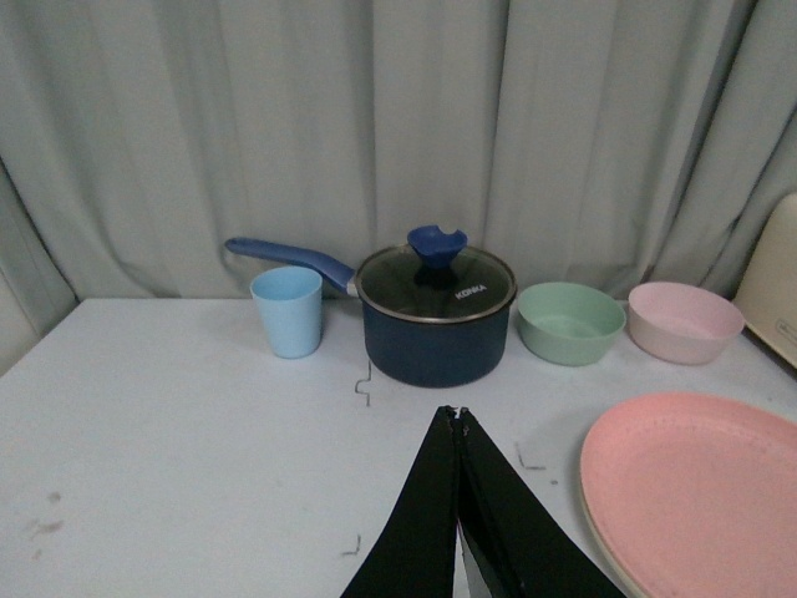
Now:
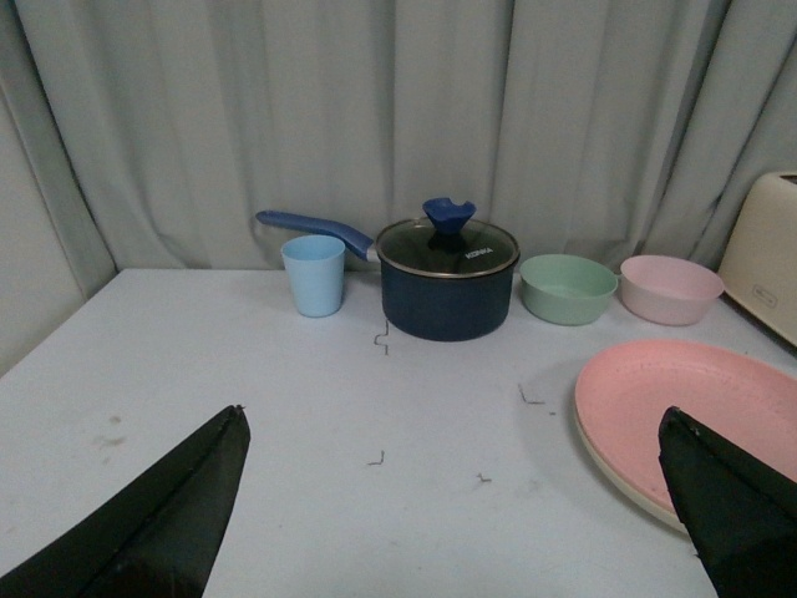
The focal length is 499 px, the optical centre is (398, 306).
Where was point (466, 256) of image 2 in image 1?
[456, 295]
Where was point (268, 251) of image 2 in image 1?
[241, 279]
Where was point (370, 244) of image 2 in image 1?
[350, 277]
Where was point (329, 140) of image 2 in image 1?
[302, 161]
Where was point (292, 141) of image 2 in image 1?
[260, 163]
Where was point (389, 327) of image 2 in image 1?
[372, 369]
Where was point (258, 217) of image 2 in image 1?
[227, 245]
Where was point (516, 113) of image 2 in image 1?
[512, 131]
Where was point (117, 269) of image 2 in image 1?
[78, 299]
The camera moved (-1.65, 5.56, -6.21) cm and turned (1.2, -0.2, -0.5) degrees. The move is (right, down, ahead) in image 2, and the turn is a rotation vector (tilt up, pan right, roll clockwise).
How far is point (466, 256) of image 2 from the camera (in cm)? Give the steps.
Same point in image 1: (456, 295)
Lens distortion: small
With the camera's turn undone = (456, 295) rotated by (-1.2, 0.2, 0.5) degrees = (458, 306)
Parallax in y = 306 - 256 = 50 px
Pixels from centre = 306 - 306 = 0 px
Depth = (focal length * move down - pixels from centre * move ahead) / parallax = (499 * 5.56 - 0 * (-6.21)) / 50 = (2774.44 - 0) / 50 = 2774.44 / 50 = 55.5 cm
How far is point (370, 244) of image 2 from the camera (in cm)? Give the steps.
Same point in image 1: (350, 277)
Lens distortion: small
With the camera's turn undone = (350, 277) rotated by (-1.2, 0.2, 0.5) degrees = (352, 287)
Parallax in y = 287 - 244 = 43 px
Pixels from centre = 287 - 306 = -19 px
Depth = (focal length * move down - pixels from centre * move ahead) / parallax = (499 * 5.56 - (-19) * (-6.21)) / 43 = (2774.44 - 117.99) / 43 = 2656.45 / 43 = 61.8 cm
